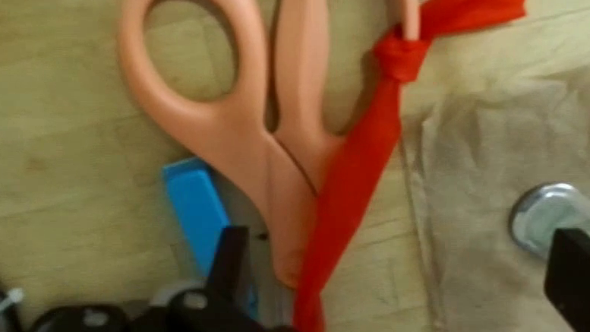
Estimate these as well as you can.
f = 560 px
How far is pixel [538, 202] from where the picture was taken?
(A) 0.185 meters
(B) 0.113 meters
(A) 0.185 meters

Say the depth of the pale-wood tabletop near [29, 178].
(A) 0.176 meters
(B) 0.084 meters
(A) 0.176 meters

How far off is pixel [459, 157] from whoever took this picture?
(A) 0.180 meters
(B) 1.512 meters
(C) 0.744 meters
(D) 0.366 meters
(A) 0.180 meters

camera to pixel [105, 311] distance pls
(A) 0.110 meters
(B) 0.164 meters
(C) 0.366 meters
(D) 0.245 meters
(A) 0.110 meters

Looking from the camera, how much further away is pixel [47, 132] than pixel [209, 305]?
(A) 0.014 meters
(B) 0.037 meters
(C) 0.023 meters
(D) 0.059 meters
(D) 0.059 meters

